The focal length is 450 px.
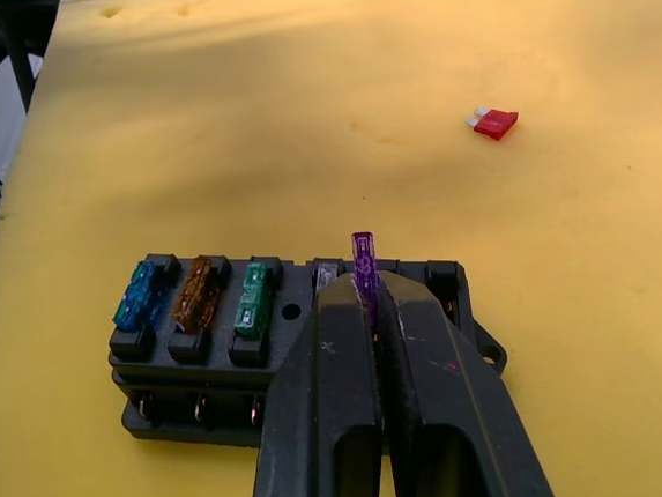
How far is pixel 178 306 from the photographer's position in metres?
0.110

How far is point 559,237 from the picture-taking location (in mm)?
157

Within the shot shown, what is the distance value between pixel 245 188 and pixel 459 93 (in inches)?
4.58

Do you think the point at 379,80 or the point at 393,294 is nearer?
the point at 393,294

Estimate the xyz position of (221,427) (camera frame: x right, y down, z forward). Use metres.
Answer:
(-0.029, 0.047, 0.118)

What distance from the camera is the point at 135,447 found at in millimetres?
120

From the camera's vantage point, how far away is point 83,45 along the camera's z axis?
279mm

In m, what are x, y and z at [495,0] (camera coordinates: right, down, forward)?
(0.106, -0.160, 0.290)

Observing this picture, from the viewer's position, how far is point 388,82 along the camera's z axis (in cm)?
22.9

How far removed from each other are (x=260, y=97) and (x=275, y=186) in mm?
68

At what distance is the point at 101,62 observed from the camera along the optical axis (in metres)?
0.263

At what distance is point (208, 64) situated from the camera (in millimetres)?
252

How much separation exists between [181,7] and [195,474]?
0.995ft

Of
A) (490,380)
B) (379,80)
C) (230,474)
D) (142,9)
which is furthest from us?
(142,9)

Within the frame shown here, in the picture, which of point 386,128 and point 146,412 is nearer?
point 146,412

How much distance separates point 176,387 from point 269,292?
33 mm

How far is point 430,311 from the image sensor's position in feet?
0.245
